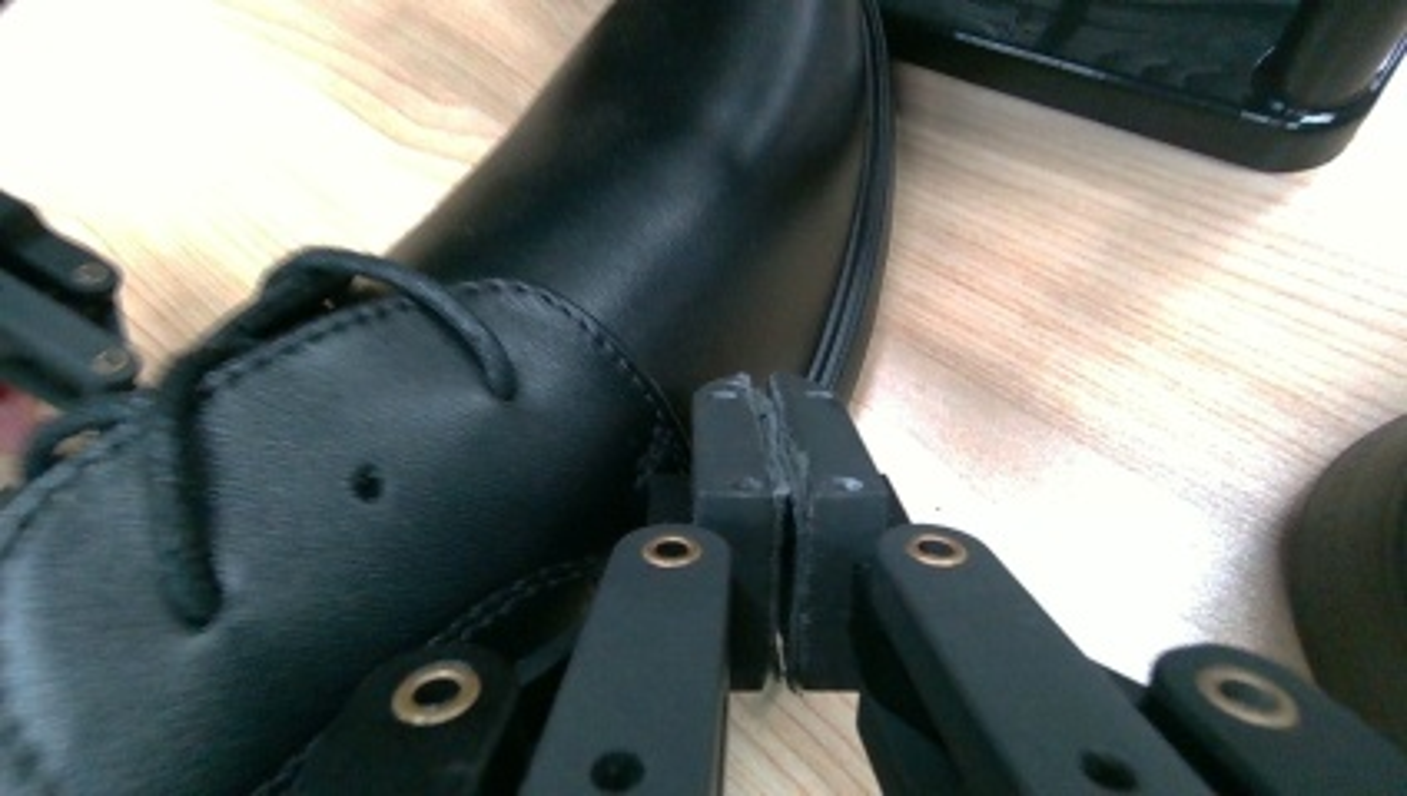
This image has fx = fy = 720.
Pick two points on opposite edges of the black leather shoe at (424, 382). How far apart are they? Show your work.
True size: about 4.1 cm
Endpoints: (334, 252), (549, 563)
Apparent size = sqrt((549 - 334)^2 + (563 - 252)^2) = 378 px
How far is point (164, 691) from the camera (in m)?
0.074
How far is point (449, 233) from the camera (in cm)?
9.2
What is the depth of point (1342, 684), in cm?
11.1
